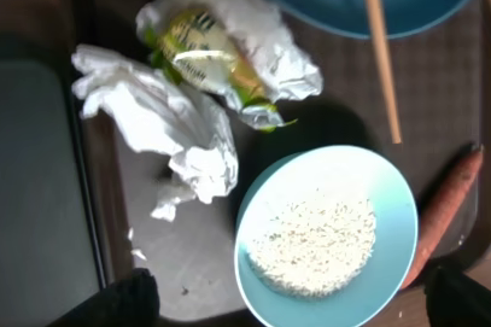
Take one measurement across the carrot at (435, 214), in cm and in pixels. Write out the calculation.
True size ~ 2.1 cm
Edges: (425, 208), (450, 223)
Size in pixels = sqrt((450 - 425)**2 + (223 - 208)**2) = 29 px
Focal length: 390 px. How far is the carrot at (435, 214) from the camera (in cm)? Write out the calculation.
Depth = focal length * true size / size in pixels = 390 * 2.1 / 29 = 28.2 cm
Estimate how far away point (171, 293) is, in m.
0.250
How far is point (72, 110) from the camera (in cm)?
21.3
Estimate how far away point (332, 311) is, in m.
0.257
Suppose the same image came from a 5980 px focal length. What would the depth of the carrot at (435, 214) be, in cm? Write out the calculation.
Depth = focal length * true size / size in pixels = 5980 * 2.1 / 29 = 433.0 cm
